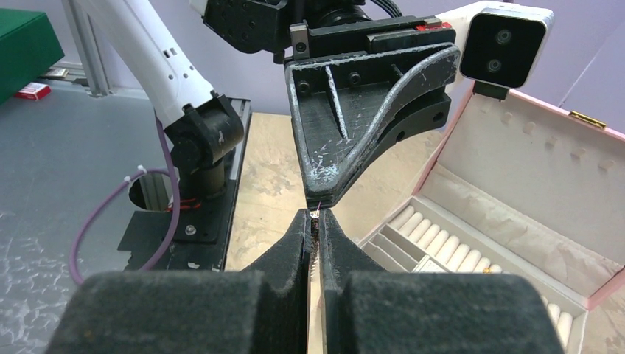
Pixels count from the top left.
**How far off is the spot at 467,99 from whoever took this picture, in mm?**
368

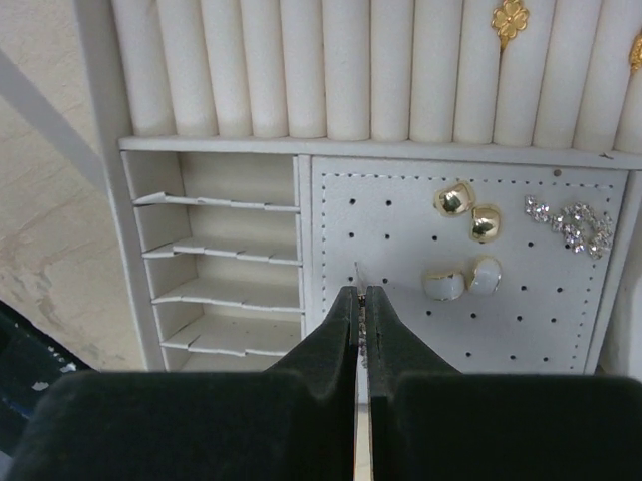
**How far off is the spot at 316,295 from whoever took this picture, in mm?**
160

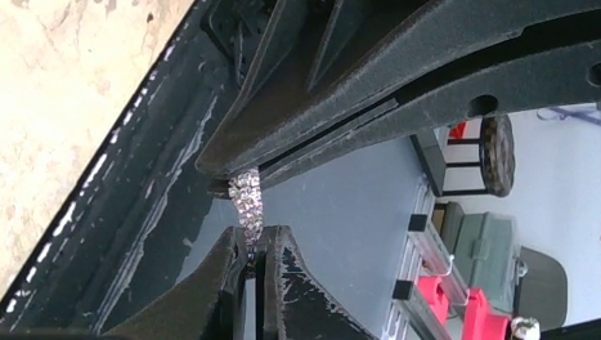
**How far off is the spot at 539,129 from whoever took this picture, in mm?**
2719

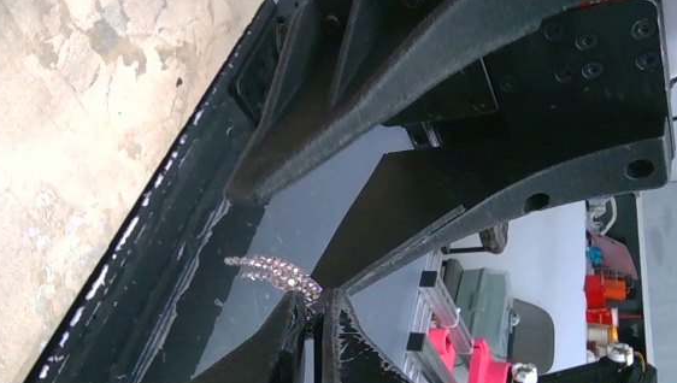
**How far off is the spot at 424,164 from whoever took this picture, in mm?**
193

